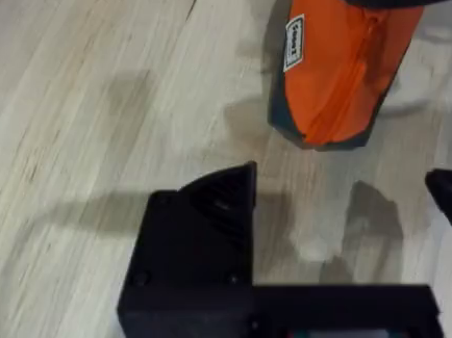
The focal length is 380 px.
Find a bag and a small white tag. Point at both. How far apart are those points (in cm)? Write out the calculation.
Bag: at (347, 40), depth ≈ 22.5 cm
Small white tag: at (294, 55), depth ≈ 26.6 cm
Difference in the image plane ≈ 2.8 cm
Depth difference = 26.6 − 22.5 = 4.1 cm
Straight-line distance = √(difference in the image plane² + depth difference²) = √(2.8² + 4.1²) = 5.0 cm
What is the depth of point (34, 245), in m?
0.249
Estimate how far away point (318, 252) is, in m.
0.279
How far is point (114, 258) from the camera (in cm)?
25.5
